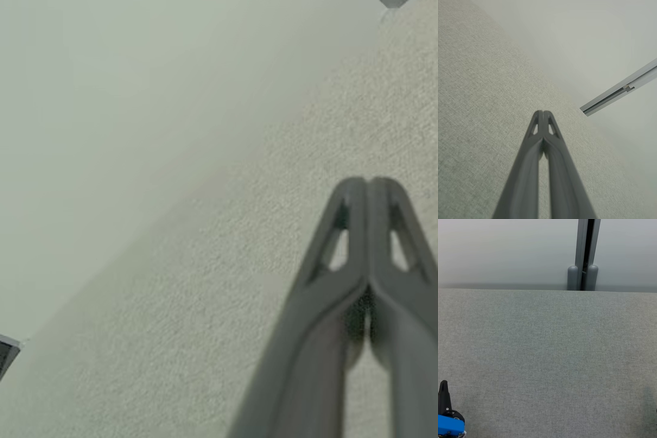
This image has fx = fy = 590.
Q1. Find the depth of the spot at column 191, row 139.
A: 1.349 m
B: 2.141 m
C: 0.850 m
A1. C

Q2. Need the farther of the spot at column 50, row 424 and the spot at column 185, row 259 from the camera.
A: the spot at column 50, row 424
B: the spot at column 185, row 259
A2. A

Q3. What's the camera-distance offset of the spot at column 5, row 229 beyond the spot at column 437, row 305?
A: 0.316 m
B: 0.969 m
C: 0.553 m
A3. B

